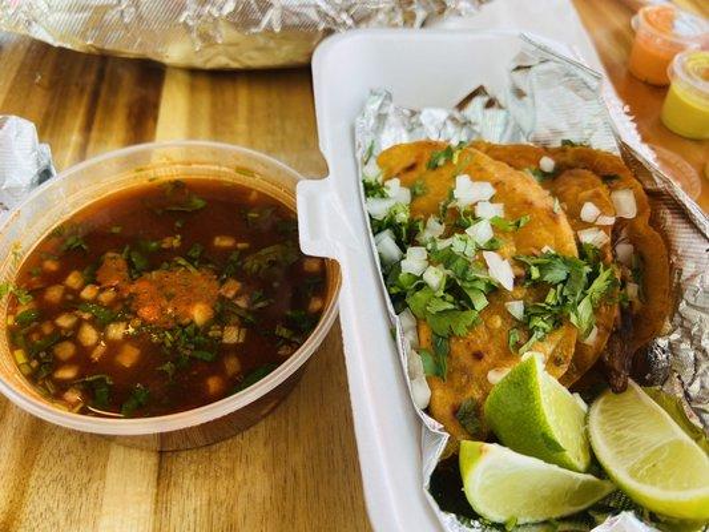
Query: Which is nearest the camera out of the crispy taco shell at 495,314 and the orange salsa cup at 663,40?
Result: the crispy taco shell
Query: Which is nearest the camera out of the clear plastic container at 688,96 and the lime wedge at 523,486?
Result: the lime wedge
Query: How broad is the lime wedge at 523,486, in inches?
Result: about 0.9 inches
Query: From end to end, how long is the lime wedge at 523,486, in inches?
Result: about 2.1 inches
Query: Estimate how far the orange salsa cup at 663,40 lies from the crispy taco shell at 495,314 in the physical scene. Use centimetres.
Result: about 26.2 centimetres
